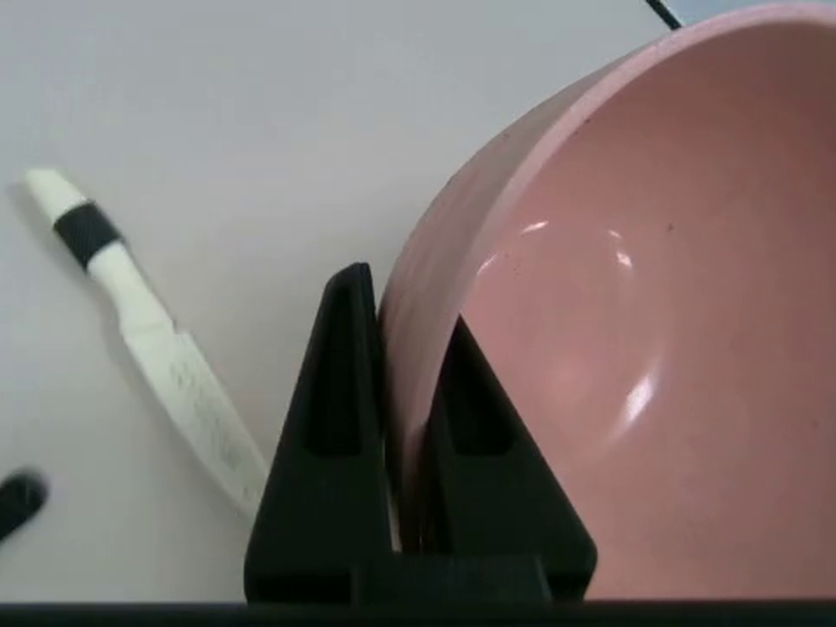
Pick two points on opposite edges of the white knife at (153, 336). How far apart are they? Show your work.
Real size ≈ 2.3 cm
Opposite edges: (130, 350), (173, 324)
Apparent size = √((173 - 130)² + (350 - 324)²) = 50 px
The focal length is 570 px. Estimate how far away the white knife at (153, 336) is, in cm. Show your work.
Depth = focal length × real size / apparent size = 570 × 2.3 / 50 = 26.2 cm
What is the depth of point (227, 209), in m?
0.32
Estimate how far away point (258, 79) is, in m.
0.36
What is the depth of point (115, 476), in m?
0.25
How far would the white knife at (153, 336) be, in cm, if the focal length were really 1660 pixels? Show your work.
Depth = focal length × real size / apparent size = 1660 × 2.3 / 50 = 76.4 cm
